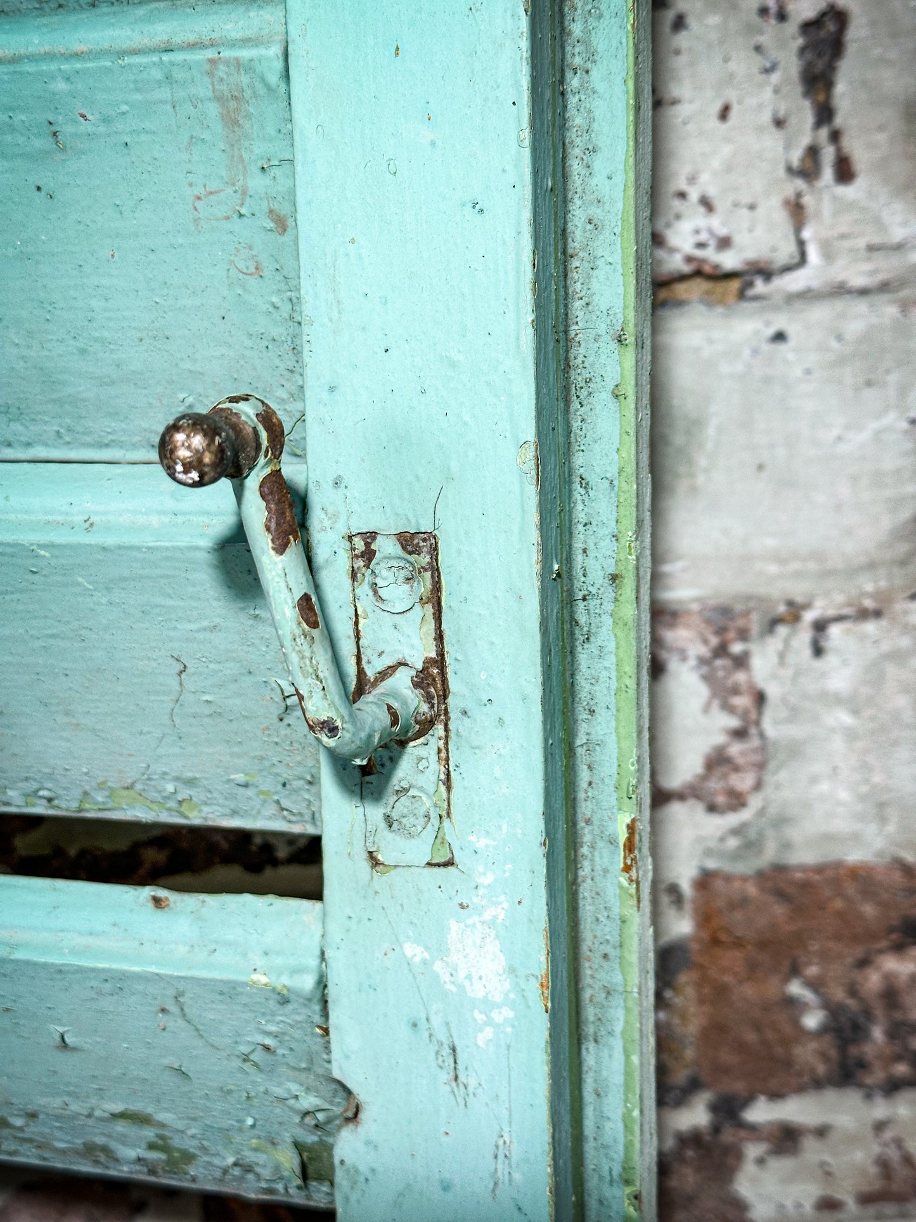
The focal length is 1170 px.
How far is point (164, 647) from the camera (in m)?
0.417
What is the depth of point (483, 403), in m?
0.359
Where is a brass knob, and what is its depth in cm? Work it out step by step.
Pixel: (208, 448)
Endpoints: (159, 455), (258, 441)
Apparent span = √((258 − 159)² + (455 − 441)²) = 100 px
Actual span ≈ 2.7 cm
Depth = focal length × actual span / apparent span = 1170 × 2.7 / 100 = 31.6 cm
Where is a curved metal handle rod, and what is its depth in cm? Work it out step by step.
Pixel: (287, 574)
Endpoints: (206, 413), (375, 747)
Apparent span = √((375 − 206)² + (747 − 413)²) = 374 px
Actual span ≈ 11.0 cm
Depth = focal length × actual span / apparent span = 1170 × 11.0 / 374 = 34.4 cm
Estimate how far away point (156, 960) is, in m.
0.433
